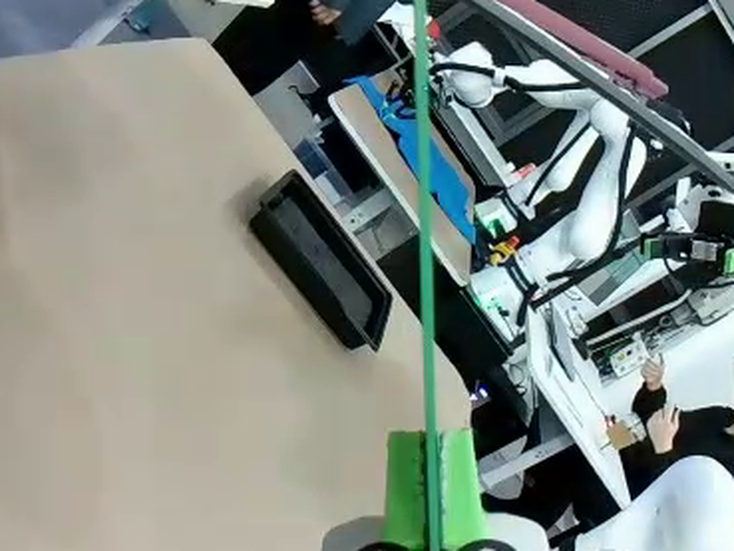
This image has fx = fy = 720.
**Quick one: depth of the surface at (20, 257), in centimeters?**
40cm

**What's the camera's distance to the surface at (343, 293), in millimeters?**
765mm

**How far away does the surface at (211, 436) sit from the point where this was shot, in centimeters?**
47cm

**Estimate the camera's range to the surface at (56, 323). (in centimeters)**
40cm

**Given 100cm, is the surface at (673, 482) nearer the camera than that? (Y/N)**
Y

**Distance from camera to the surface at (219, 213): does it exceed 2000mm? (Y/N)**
N

